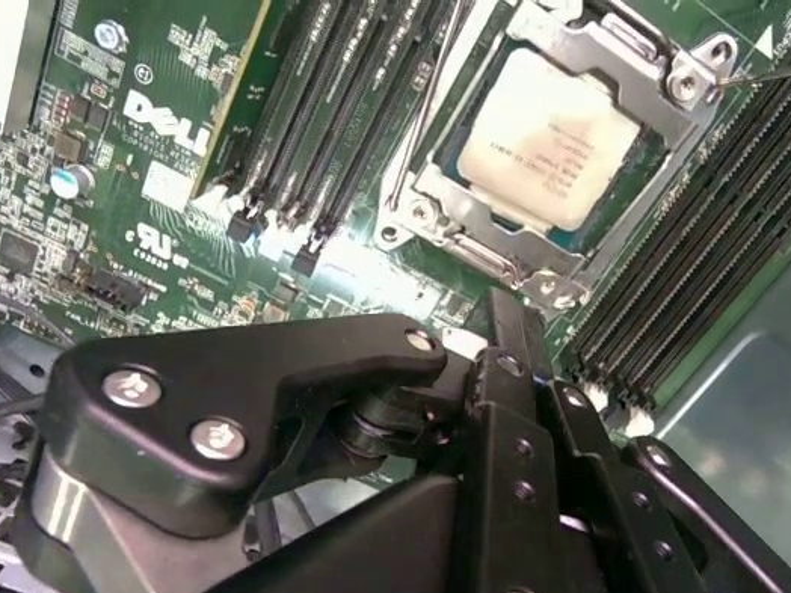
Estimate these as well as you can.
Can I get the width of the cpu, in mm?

44 millimetres

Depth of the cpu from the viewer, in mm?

172 millimetres

